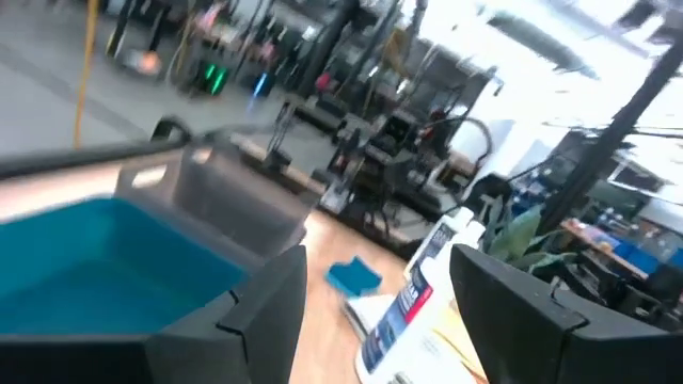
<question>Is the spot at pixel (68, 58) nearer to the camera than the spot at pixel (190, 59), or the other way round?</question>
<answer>the spot at pixel (68, 58)</answer>
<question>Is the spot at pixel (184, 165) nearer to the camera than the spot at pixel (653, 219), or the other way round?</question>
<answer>the spot at pixel (184, 165)</answer>
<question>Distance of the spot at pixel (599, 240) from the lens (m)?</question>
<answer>approx. 4.31 meters</answer>
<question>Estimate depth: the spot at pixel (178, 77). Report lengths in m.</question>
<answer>approx. 4.44 meters</answer>
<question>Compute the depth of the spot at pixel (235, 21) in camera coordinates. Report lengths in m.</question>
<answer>approx. 4.59 meters</answer>
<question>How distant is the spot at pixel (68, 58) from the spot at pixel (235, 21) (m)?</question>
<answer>approx. 2.03 meters</answer>
